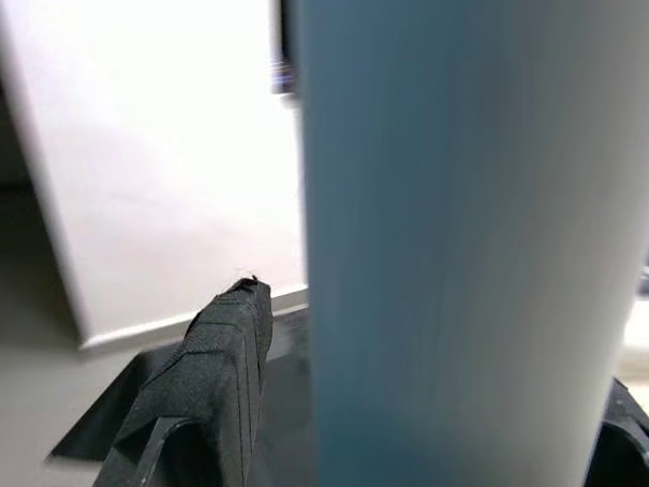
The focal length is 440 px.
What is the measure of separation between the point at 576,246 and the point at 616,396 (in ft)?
0.097

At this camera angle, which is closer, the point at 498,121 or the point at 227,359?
the point at 498,121

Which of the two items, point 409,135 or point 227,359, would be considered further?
point 227,359

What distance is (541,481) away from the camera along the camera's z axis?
59 millimetres

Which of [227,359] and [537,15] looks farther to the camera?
[227,359]

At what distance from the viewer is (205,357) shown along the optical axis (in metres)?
0.069

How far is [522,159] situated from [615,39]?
0.015m

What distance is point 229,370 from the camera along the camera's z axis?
0.069m

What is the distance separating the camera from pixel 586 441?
59 mm

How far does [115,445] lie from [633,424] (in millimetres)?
73

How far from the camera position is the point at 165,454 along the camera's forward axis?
59 mm

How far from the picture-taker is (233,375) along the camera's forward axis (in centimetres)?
6.9

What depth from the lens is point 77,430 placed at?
41.0 cm

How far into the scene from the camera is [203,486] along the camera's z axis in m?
0.063

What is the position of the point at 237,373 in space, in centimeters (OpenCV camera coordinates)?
(-1.4, 2.1, 7.0)

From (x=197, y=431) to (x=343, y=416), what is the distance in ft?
0.068

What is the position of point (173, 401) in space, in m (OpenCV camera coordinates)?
(-0.022, 0.023, 0.063)

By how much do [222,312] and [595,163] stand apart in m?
0.063

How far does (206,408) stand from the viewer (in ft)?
0.205

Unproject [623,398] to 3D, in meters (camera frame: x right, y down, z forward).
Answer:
(0.045, 0.023, 0.064)
